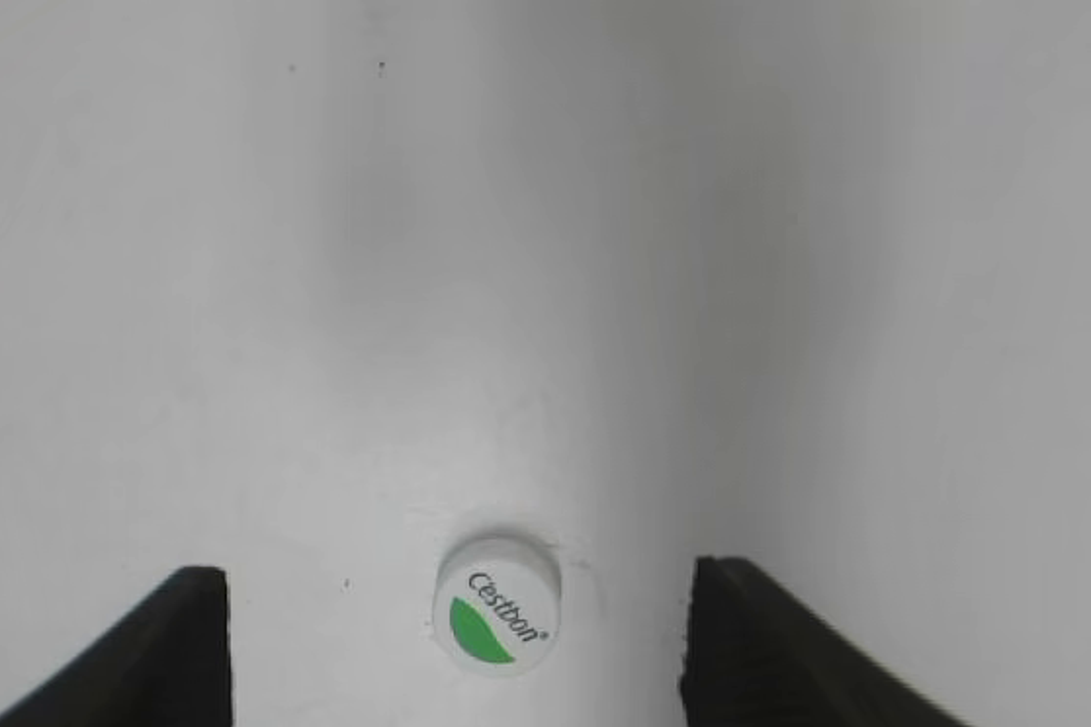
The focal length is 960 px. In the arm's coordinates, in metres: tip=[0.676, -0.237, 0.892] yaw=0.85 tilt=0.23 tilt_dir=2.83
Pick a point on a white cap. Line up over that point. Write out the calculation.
White cap: pixel (497, 597)
Going straight down, the gripper lands at: (493, 446)
Gap right in the image ≈ 0.001 m
Gap up in the image ≈ -0.033 m
Image right, in the arm's axes = (cos(yaw), sin(yaw)) = (cos(0.85), sin(0.85)) = (0.660, 0.751)
Image up, in the arm's axes = (-sin(yaw), cos(yaw)) = (-0.751, 0.660)
Move = gap right * image right + gap up * image up = 0.001 * (0.660, 0.751) + (-0.033) * (-0.751, 0.660) = (0.025, -0.021) m
Target = tip + move = (0.676, -0.237) + (0.025, -0.021) = (0.701, -0.258) m
Distance to move = sqrt(0.025^2 + (-0.021)^2) = 0.033 m
Already lined up (within 0.02 m)? 0.033 >= 0.02, so no
